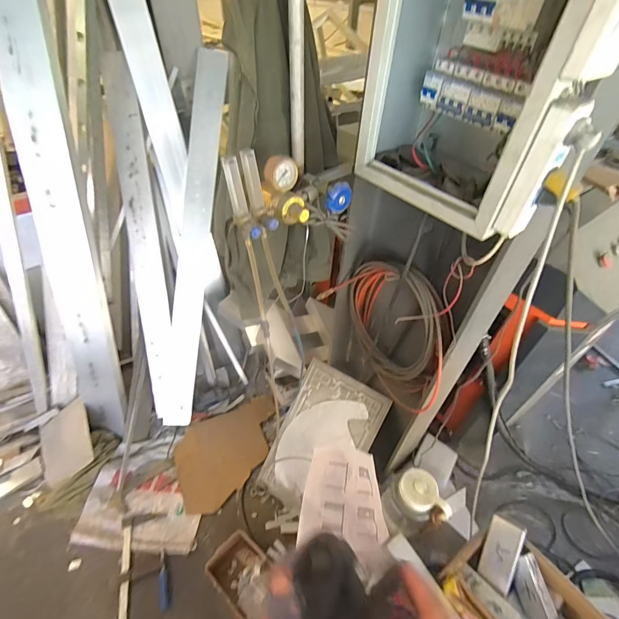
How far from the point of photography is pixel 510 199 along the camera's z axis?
0.49 metres

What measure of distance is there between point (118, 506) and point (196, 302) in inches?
33.25

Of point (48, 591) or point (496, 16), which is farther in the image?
point (48, 591)

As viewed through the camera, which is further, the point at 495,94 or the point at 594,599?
the point at 594,599

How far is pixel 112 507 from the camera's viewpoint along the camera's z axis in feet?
4.31

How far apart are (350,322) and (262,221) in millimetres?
629

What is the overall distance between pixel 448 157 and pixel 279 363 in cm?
96.6

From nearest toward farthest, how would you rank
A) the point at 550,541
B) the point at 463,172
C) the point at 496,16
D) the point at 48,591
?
1. the point at 496,16
2. the point at 463,172
3. the point at 48,591
4. the point at 550,541

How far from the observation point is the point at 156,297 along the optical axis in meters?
1.48

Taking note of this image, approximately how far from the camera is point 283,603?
0.35 m

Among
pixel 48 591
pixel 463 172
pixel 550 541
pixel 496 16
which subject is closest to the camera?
pixel 496 16

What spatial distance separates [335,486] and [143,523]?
3.135 ft

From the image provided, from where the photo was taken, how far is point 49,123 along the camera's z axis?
103.0 centimetres

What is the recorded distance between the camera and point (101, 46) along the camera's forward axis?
1.25m

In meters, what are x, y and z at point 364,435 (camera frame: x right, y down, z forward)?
(0.205, 0.466, 1.266)

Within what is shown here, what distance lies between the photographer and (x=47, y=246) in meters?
1.15

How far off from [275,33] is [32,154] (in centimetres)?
89.6

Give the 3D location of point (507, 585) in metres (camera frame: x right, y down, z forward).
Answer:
(0.346, 0.481, 0.599)

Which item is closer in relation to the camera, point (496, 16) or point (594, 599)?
point (496, 16)

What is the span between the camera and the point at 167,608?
1144 mm

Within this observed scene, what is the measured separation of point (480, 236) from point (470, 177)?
0.20m

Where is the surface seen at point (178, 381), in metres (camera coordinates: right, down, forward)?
(-0.594, 0.324, 1.553)

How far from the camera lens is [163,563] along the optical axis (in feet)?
4.01
